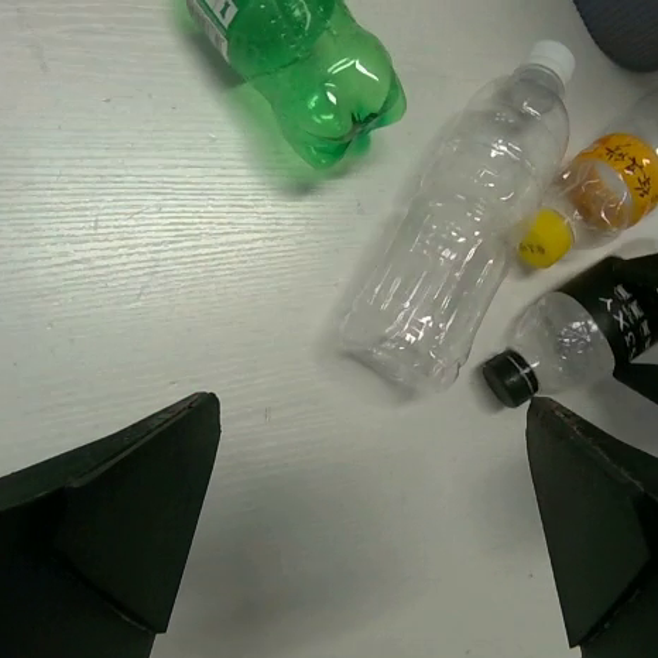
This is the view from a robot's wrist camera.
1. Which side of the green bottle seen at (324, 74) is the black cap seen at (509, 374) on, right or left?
Right.
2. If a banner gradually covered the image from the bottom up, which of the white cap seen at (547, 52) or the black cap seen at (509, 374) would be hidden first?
The black cap.
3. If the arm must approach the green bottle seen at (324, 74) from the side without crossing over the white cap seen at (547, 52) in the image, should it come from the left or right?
Left.
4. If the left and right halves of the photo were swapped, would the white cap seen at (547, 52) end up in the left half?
Yes.
